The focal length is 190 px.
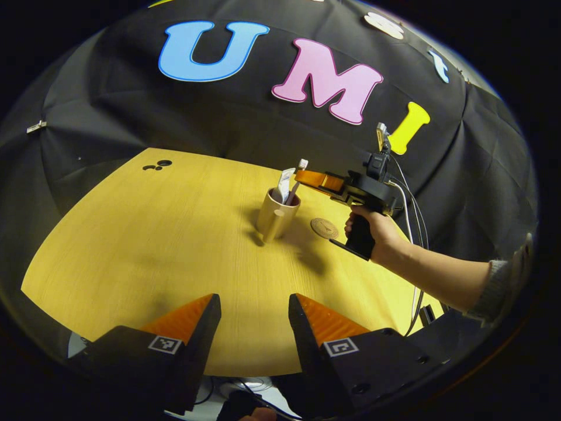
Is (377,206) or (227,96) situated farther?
(227,96)

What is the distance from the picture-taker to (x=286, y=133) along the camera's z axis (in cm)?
62.6

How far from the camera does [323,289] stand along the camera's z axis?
14.07 inches

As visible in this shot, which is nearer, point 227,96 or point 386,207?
point 386,207

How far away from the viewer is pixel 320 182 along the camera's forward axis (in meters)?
0.328

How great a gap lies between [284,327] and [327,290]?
0.444ft

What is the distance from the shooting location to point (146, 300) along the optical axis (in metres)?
0.209

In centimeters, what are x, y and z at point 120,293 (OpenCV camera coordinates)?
(-25.5, 15.6, 19.1)

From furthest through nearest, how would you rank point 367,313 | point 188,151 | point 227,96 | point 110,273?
point 188,151 → point 227,96 → point 367,313 → point 110,273

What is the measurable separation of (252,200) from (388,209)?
376 millimetres

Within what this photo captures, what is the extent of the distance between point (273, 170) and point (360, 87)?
524mm

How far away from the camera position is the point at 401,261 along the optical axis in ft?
0.771

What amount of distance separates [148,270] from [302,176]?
1.144 feet

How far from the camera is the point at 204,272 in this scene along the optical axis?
301 millimetres

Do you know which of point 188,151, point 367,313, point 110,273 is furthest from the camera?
point 188,151

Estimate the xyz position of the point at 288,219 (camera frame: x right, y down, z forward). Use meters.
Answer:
(0.018, 0.023, 0.418)

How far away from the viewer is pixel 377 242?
26.9cm

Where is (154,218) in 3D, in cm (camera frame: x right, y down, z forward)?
(-28.1, 1.9, 35.1)

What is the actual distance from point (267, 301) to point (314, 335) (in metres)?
0.250

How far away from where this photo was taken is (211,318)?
0.337 ft

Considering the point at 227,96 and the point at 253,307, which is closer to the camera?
the point at 253,307

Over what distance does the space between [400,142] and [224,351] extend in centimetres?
96.1

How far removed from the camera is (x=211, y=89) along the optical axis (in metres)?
0.457
